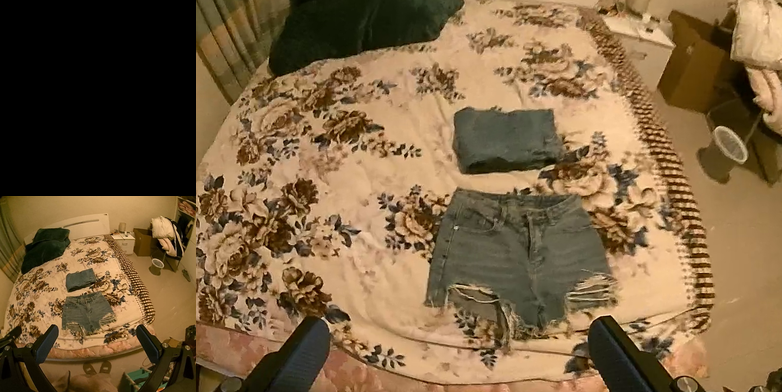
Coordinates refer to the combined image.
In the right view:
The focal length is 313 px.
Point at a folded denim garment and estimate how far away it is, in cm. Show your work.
Location: (506, 140)
Edge pixels: (453, 140), (561, 140)
Apparent size = 561 - 453 = 108 px
Real size ≈ 31.2 cm
Distance from the camera = focal length × real size / apparent size = 313 × 31.2 / 108 = 90.4 cm
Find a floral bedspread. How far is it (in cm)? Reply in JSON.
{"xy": [333, 206], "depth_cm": 79.7}
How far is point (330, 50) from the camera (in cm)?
113.3
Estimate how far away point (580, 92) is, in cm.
98.9
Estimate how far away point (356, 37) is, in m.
1.115
